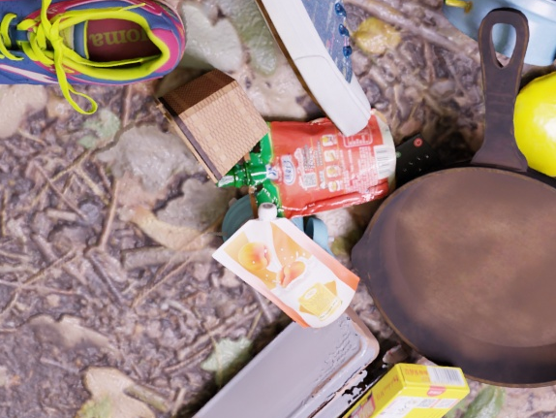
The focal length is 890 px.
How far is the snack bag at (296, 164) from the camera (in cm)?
75.8
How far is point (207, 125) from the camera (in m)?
0.688
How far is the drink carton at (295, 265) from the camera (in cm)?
76.0
